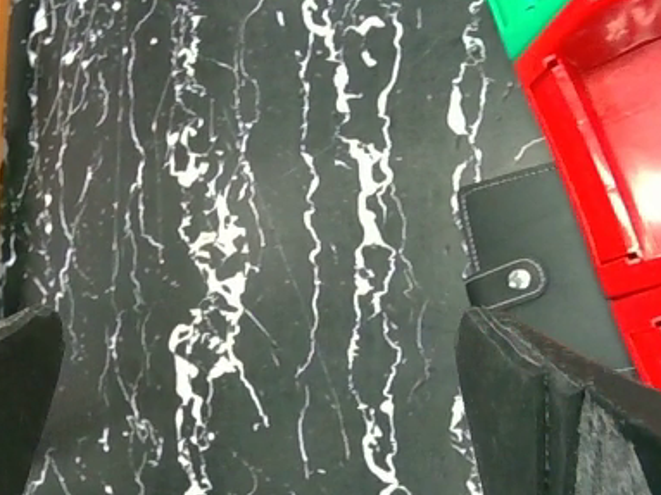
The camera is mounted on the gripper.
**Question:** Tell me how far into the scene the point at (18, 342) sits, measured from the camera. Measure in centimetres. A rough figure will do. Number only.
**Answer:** 12

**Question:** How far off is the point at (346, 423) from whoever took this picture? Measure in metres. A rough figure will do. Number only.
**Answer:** 0.39

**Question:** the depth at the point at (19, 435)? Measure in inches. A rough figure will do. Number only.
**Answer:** 5

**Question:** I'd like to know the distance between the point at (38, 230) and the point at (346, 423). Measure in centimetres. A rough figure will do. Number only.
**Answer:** 28

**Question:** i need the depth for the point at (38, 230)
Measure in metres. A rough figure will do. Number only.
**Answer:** 0.51

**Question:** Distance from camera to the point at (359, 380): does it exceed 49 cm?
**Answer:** No.

